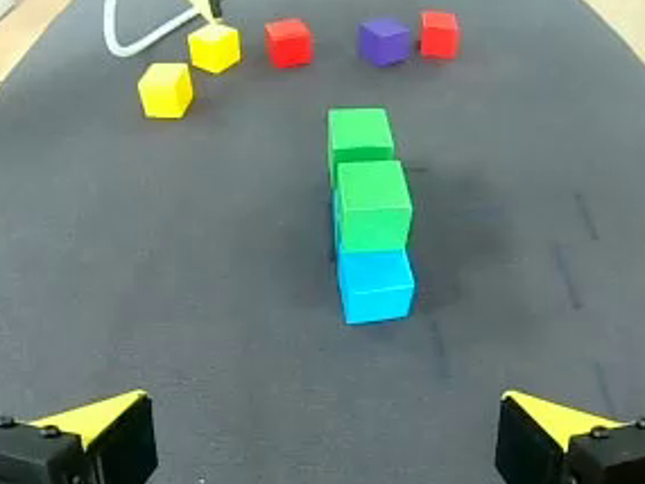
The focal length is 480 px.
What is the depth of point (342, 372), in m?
0.214
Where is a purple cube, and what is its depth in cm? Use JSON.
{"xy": [385, 44], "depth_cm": 36.4}
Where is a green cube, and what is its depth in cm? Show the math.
Pixel: (376, 209)
Endpoints: (373, 161), (373, 249)
Size in pixels = 249 − 161 = 88 px
Physical size ≈ 4.0 cm
Distance = focal length × physical size ÷ size in pixels = 480 × 4.0 ÷ 88 = 21.8 cm
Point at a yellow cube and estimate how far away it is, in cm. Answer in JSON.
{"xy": [164, 89], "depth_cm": 31.7}
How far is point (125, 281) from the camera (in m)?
0.243
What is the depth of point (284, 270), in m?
0.250
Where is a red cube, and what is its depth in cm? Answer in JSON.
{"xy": [290, 39], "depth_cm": 36.1}
